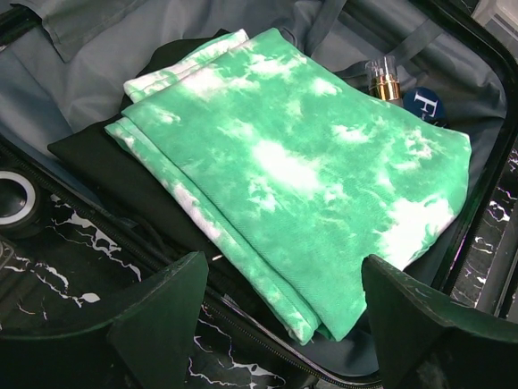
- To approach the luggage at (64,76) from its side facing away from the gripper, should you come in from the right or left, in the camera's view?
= left
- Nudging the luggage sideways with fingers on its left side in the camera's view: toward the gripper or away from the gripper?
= toward the gripper
